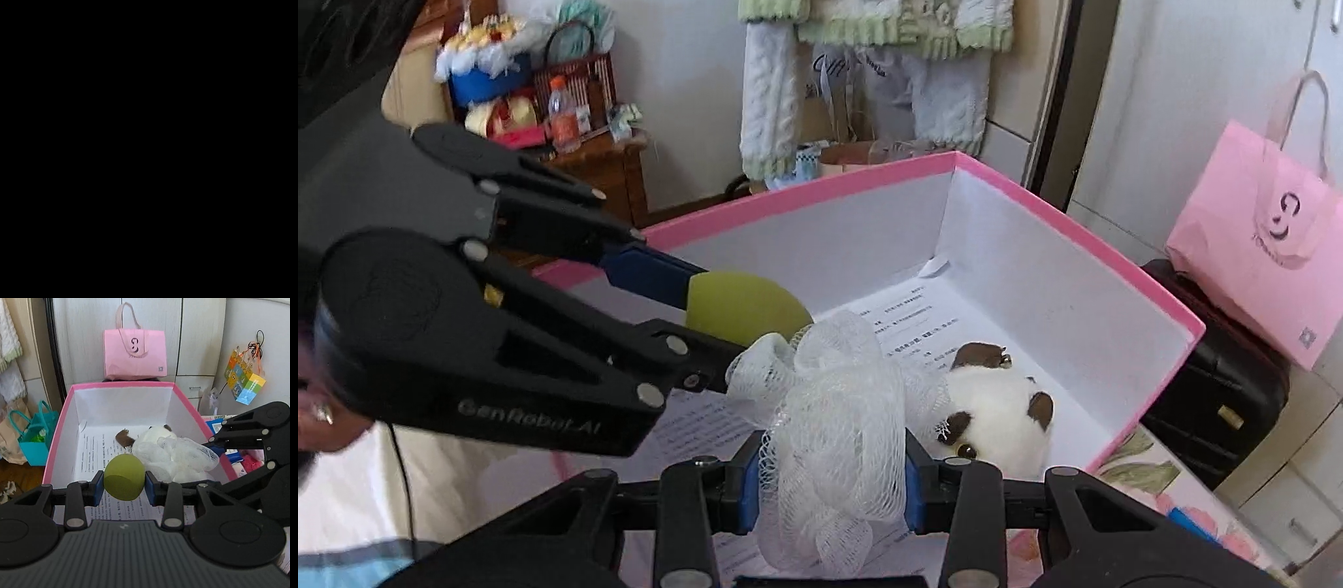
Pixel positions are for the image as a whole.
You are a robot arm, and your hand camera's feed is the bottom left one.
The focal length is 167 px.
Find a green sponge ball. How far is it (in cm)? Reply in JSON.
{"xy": [123, 477], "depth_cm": 12.7}
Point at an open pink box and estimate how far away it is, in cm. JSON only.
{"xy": [59, 432], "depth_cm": 21.1}
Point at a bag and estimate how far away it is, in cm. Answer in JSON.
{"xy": [134, 355], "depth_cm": 76.0}
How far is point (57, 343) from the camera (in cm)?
76.6
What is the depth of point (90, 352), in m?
0.82
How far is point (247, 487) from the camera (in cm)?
9.0
